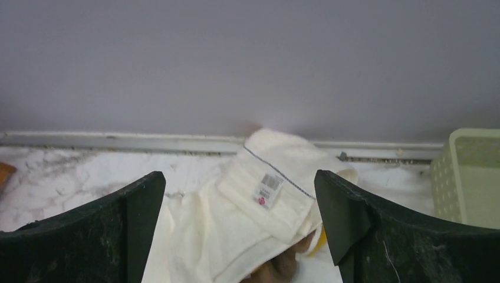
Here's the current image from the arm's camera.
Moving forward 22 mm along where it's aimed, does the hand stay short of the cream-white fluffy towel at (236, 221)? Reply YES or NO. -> YES
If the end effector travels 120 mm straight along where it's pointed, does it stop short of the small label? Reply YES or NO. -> NO
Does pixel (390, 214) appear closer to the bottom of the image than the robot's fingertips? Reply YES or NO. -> YES
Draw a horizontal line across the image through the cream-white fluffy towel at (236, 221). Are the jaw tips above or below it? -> above
